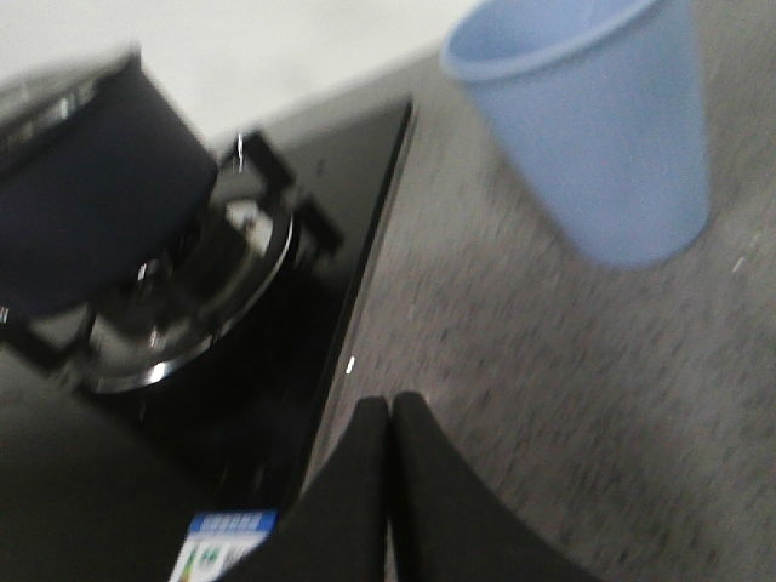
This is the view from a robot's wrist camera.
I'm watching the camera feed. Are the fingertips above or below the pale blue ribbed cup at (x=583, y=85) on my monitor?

Below.

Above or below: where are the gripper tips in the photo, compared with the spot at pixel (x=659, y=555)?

Above.

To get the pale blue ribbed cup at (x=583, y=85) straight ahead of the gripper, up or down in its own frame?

Up.

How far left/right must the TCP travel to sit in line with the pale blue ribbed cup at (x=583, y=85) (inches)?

2.3 in to the right.

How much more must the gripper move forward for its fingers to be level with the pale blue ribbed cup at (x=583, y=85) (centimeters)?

8.8 cm.

